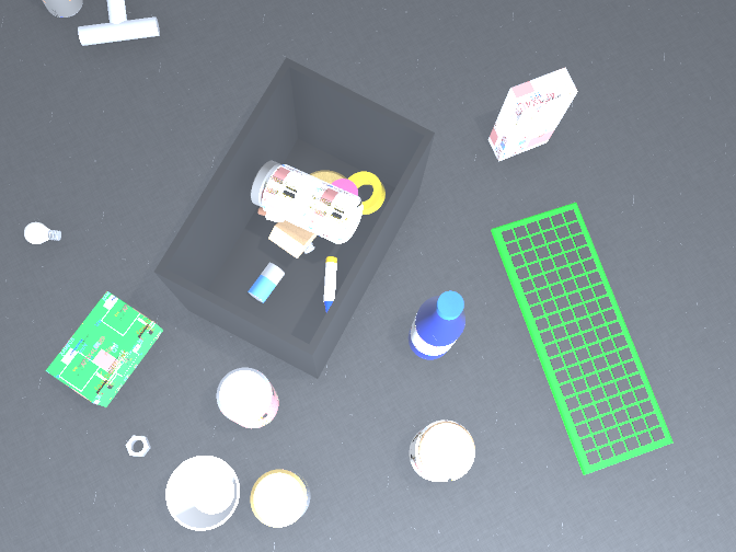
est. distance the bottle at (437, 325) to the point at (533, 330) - 22.2 centimetres
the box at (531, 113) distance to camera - 108.4 centimetres
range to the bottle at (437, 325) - 99.4 centimetres
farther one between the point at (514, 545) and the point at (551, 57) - the point at (551, 57)
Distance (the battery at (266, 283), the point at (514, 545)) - 47.7 centimetres
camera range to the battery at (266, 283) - 114.9 centimetres
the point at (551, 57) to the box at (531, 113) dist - 23.5 centimetres
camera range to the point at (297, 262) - 118.4 centimetres
